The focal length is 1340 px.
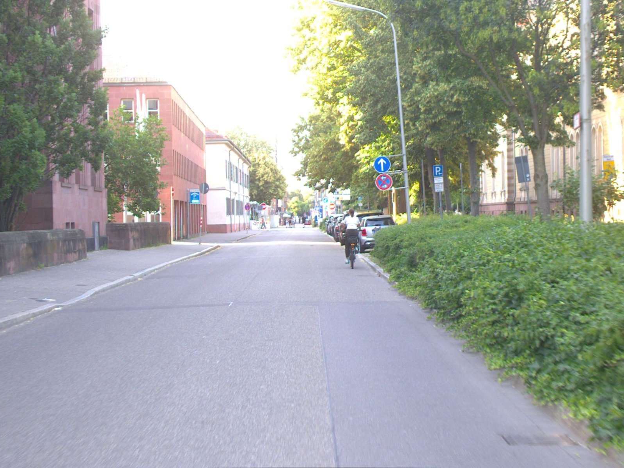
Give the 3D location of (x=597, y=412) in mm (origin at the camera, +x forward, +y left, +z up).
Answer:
(9405, -2010, -1251)

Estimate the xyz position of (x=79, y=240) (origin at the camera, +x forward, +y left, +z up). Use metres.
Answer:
(40.05, 6.96, -0.18)

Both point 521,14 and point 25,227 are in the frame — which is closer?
point 521,14

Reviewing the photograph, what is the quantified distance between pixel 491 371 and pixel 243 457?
526 cm

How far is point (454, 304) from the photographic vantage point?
18.3 metres

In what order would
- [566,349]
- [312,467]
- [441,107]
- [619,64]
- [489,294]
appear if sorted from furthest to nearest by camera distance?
[441,107] > [619,64] > [489,294] > [566,349] > [312,467]

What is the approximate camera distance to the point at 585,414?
30.8ft

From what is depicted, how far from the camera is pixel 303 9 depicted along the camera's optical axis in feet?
235

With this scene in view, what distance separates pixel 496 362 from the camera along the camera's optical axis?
14.1 meters

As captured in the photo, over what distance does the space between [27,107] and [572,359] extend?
2306 cm

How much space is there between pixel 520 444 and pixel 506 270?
4847 millimetres

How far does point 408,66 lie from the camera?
180ft

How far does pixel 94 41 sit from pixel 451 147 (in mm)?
23814

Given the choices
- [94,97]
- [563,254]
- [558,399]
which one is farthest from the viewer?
[94,97]

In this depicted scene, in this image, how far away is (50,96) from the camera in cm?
3669

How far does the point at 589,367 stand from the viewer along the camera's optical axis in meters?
10.1

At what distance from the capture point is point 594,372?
9483 millimetres

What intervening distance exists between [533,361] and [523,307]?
1.71 meters

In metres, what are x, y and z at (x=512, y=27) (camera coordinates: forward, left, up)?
(28.10, -4.23, 4.32)

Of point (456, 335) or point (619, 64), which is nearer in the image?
point (456, 335)

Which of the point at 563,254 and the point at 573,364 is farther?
the point at 563,254

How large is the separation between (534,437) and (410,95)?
1792 inches

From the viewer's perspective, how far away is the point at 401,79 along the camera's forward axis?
179 feet
